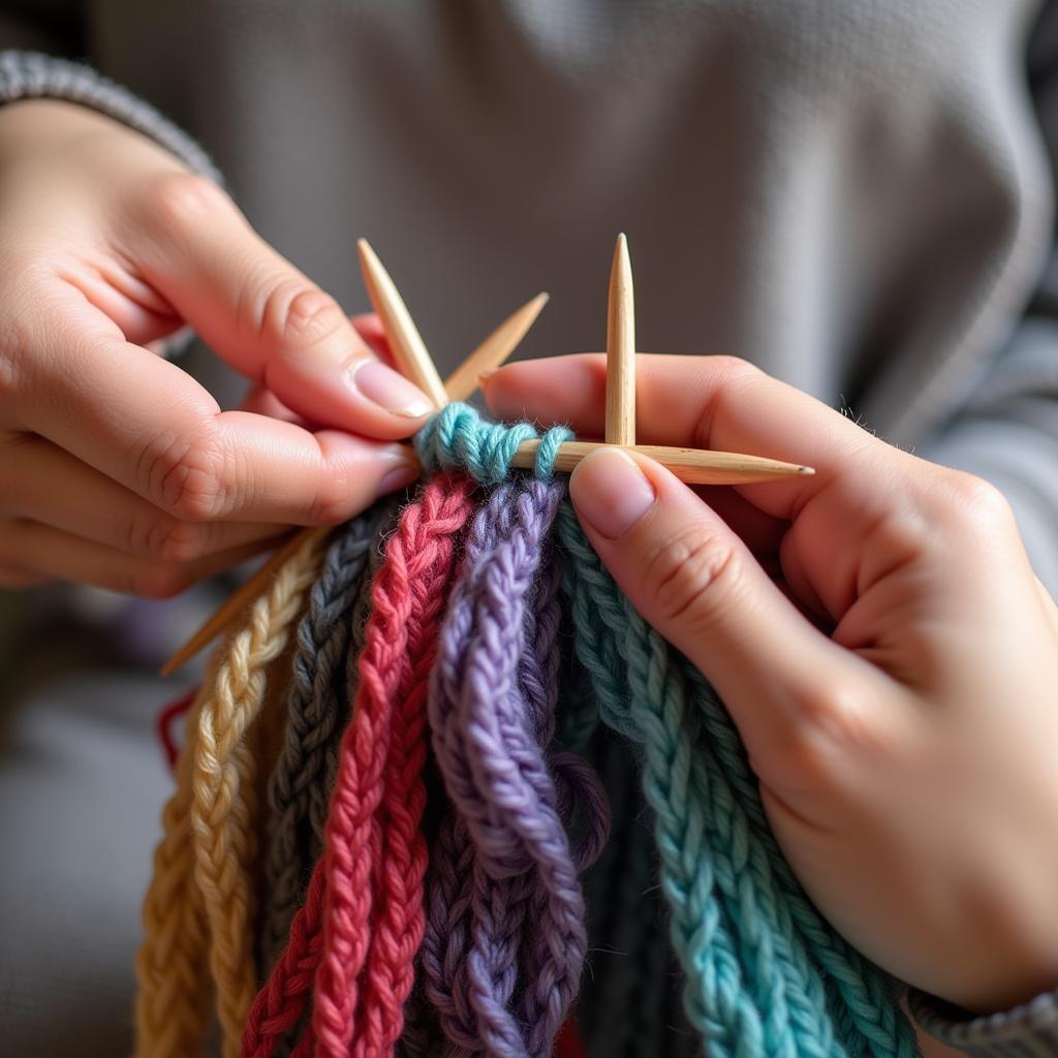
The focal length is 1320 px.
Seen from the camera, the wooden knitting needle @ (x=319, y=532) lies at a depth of 0.279 metres.
